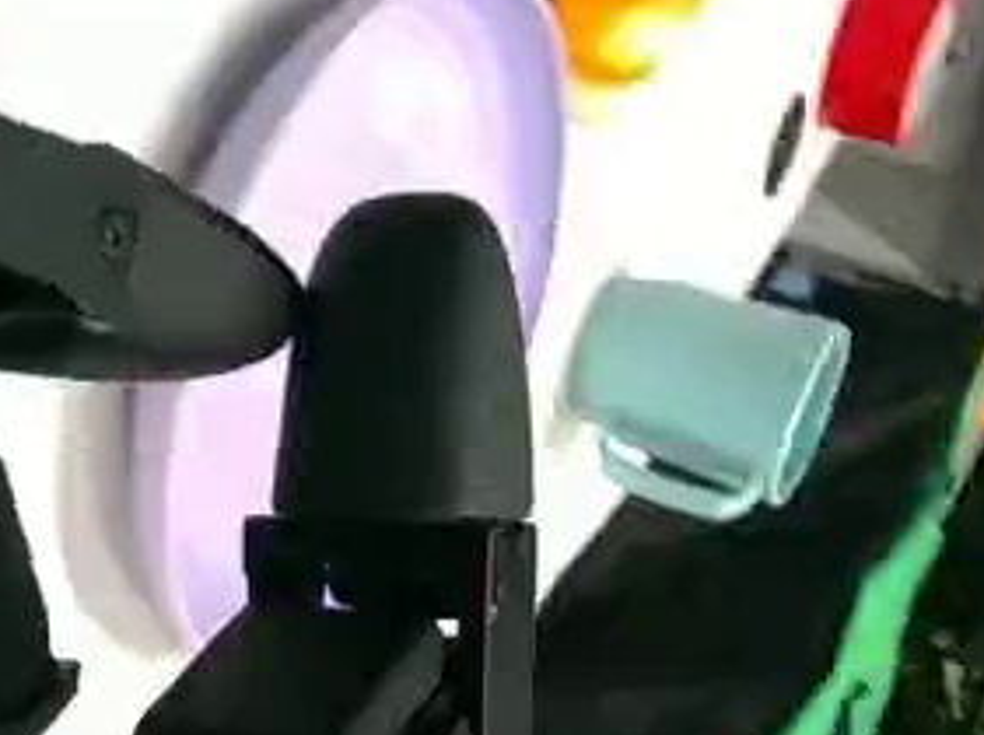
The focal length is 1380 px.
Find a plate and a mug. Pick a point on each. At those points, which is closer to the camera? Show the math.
Plate: pixel (411, 106), depth ~ 37.0 cm
Mug: pixel (705, 397), depth ~ 54.7 cm
Depths: 37.0 < 54.7
Closer: plate
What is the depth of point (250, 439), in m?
0.35
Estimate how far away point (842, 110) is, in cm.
77.0
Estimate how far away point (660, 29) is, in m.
0.42
